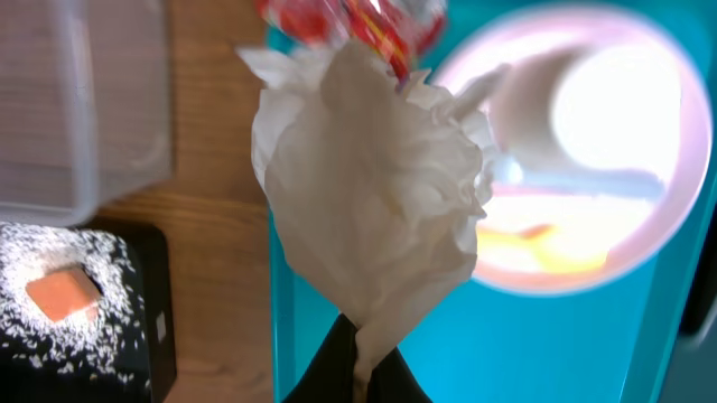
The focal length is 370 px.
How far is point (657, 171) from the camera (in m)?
0.239
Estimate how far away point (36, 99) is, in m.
0.294
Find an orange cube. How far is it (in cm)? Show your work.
Position in the image: (63, 292)
Edges: (55, 273), (72, 314)
Apparent size = √((72 − 55)² + (314 − 273)²) = 44 px
Actual size ≈ 3.9 cm
Distance from the camera = focal length × actual size / apparent size = 370 × 3.9 / 44 = 32.8 cm
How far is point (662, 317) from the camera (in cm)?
26.5
